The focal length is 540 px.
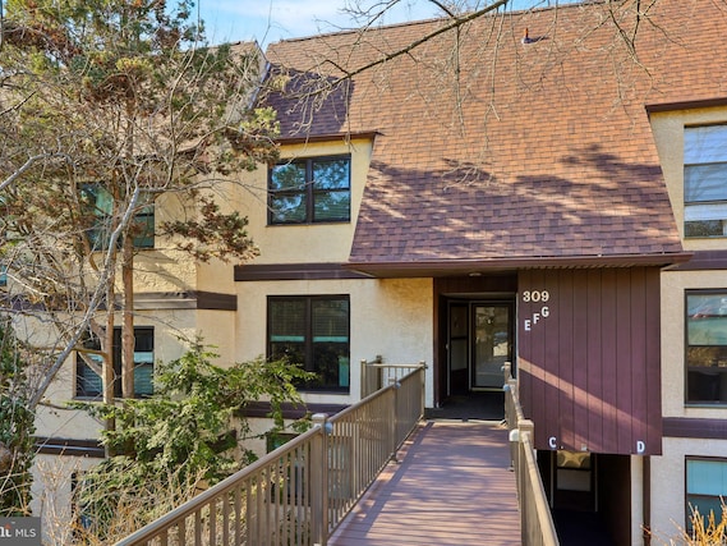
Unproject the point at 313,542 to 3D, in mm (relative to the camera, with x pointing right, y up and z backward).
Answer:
(-417, -2258, -4483)

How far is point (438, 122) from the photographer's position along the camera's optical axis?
1031cm

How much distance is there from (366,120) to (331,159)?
1.04m

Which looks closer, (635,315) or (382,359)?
(635,315)

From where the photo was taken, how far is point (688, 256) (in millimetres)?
7246

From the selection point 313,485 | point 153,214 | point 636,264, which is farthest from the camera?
point 153,214

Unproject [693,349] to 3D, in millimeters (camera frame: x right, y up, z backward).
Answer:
(5641, -1312, -9184)

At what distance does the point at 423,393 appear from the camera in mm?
9668

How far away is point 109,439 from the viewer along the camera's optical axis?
8.29 meters

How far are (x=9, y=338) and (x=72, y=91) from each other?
3.64 meters

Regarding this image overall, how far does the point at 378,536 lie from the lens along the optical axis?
4.90 meters

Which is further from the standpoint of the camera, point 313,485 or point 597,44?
point 597,44

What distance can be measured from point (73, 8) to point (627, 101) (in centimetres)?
887

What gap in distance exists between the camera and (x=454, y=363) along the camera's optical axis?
463 inches

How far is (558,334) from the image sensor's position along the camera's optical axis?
8308 mm

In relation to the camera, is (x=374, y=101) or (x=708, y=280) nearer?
(x=708, y=280)

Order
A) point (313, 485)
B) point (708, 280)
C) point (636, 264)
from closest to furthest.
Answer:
point (313, 485)
point (636, 264)
point (708, 280)

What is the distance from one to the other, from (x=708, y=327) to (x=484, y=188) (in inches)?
177

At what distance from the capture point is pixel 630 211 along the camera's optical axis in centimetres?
798

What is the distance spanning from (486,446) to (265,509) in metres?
4.83

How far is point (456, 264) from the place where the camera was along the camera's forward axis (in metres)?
8.20

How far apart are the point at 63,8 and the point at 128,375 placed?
575 centimetres

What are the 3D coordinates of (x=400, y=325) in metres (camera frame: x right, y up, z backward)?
(0.72, -1.02, -10.42)
